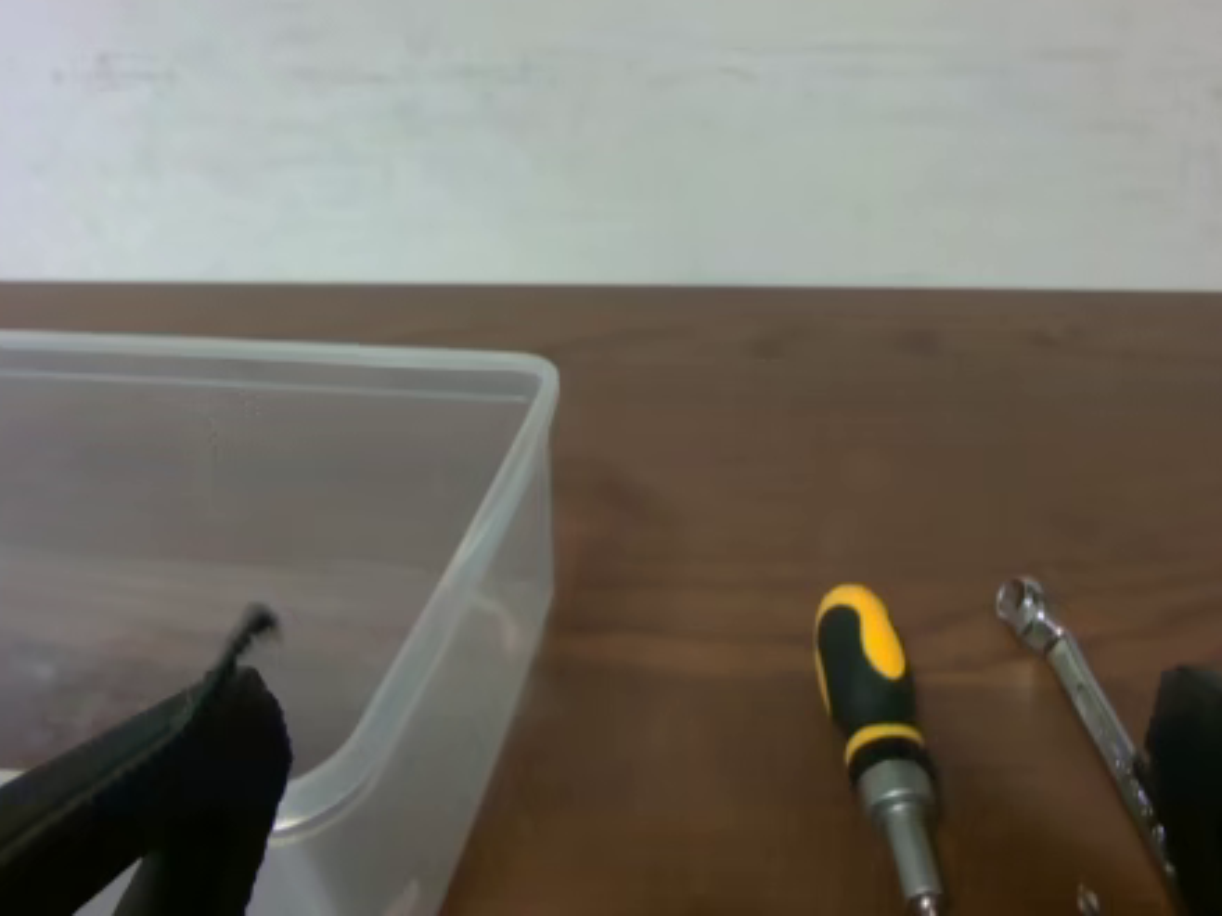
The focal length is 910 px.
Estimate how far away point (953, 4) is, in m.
0.521
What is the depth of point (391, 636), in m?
0.336
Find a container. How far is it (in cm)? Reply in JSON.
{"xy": [98, 485], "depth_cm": 33.4}
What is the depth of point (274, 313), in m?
0.583
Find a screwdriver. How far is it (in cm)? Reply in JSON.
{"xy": [861, 661], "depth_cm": 28.7}
